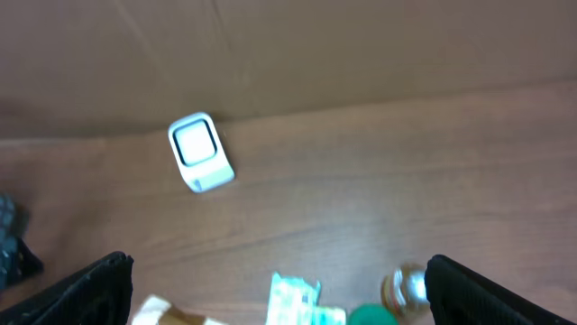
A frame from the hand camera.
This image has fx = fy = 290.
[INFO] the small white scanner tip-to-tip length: 0.145 meters
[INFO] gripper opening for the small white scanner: 0.088 meters
